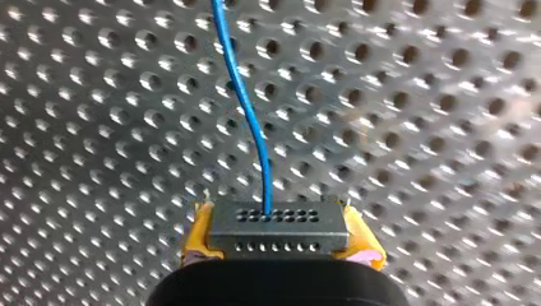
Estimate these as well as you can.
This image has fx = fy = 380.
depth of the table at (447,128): 17cm
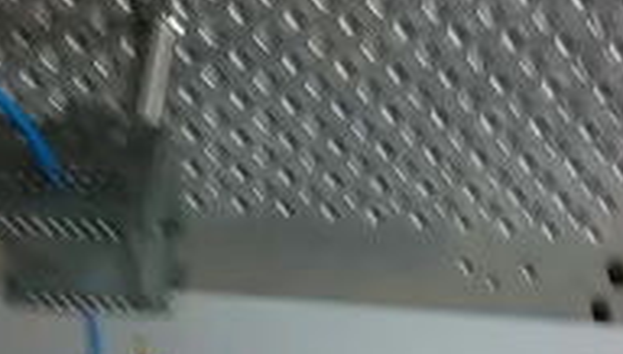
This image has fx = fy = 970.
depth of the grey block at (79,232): 26cm
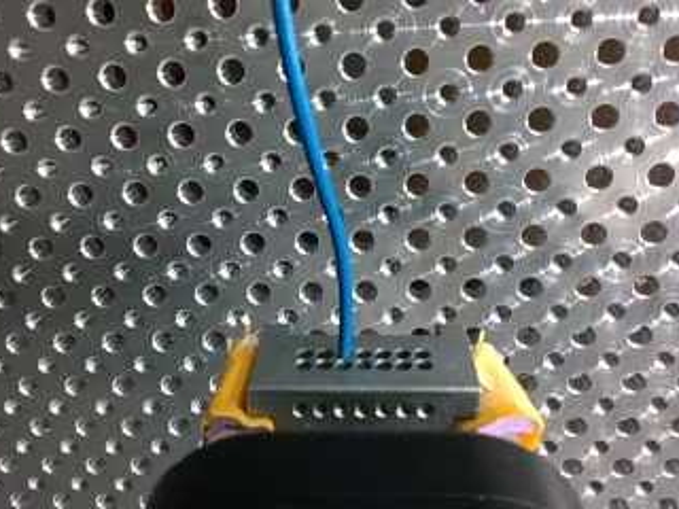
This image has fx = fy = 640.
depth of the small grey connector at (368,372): 12cm
